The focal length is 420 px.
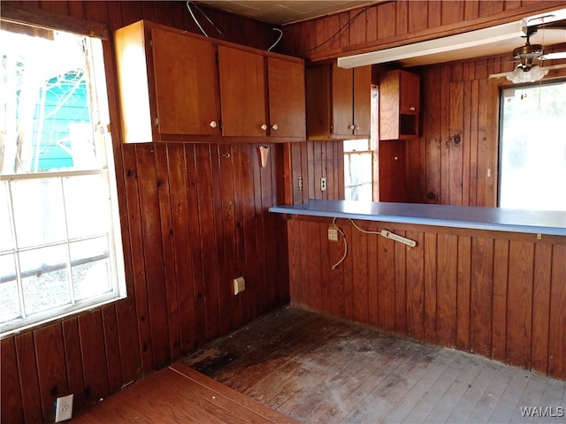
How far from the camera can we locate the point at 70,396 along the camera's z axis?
83.9 inches

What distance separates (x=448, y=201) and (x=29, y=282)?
4.28 m

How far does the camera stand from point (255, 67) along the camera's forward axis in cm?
263

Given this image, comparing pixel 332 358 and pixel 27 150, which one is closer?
pixel 27 150

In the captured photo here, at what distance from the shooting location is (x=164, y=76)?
7.02ft

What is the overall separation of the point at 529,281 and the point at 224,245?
1892 millimetres

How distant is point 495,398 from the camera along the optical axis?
2.16 m

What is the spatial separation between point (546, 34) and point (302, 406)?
11.3 feet

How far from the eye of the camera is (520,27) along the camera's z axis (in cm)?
230

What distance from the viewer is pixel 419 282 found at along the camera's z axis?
277 cm

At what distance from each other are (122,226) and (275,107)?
124 cm

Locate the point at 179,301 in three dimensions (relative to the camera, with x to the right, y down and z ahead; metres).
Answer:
(-0.66, 0.57, 2.66)

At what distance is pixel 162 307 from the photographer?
8.43 ft

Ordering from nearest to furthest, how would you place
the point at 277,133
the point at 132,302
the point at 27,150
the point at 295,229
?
the point at 27,150 → the point at 132,302 → the point at 277,133 → the point at 295,229

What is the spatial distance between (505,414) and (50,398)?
2.23 m

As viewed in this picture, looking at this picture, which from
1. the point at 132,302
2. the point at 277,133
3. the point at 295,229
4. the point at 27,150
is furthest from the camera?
the point at 295,229

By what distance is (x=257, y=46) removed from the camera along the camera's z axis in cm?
309

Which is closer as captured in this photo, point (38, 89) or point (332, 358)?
point (38, 89)

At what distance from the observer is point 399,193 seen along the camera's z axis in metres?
4.99

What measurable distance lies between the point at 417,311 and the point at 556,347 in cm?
79

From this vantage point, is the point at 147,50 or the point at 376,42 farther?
the point at 376,42

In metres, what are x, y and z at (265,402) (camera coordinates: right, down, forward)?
(-0.09, 1.00, 2.20)

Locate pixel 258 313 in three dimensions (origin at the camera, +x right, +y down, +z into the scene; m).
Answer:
(-0.19, 0.79, 3.27)
